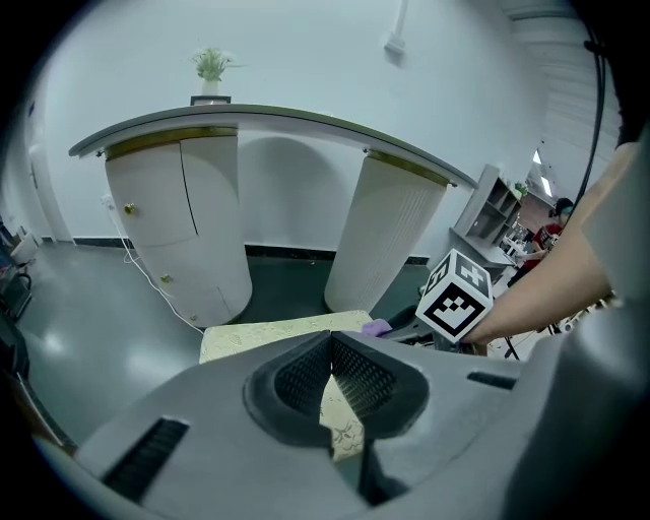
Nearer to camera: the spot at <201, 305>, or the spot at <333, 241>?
spot at <201, 305>
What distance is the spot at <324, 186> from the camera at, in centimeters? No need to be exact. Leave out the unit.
77
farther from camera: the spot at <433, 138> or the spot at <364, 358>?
spot at <433, 138>
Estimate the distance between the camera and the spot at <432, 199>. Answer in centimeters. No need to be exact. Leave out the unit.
36
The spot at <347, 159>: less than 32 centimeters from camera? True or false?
False
